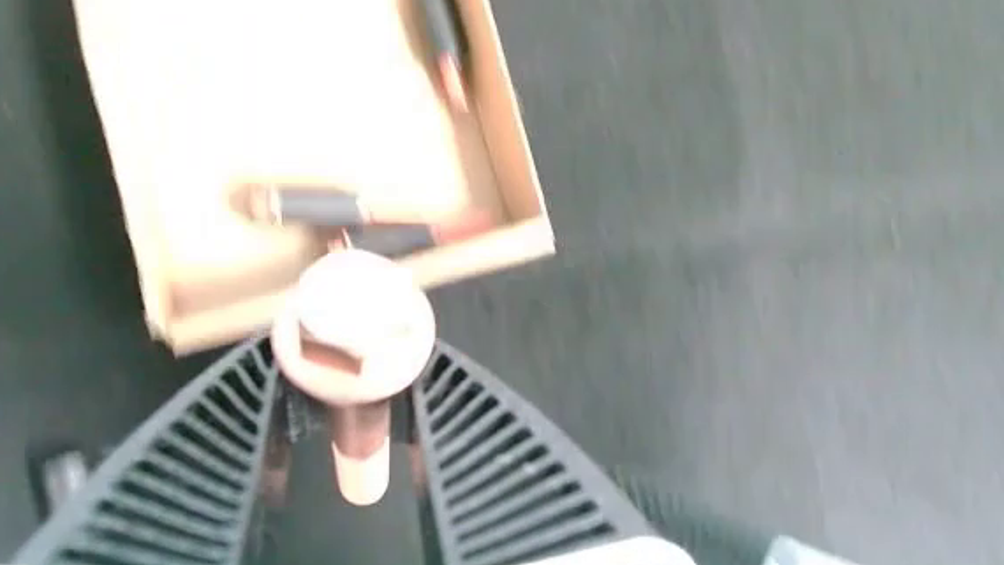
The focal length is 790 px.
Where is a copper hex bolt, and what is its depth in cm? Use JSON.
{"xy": [356, 326], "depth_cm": 10.3}
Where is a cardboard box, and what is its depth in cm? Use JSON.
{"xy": [251, 41], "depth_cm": 35.2}
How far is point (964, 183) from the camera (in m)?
0.40
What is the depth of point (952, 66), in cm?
42.6
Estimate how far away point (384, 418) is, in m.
0.12
